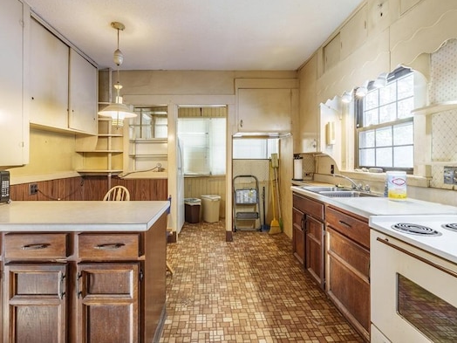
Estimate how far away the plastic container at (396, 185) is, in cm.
176.7
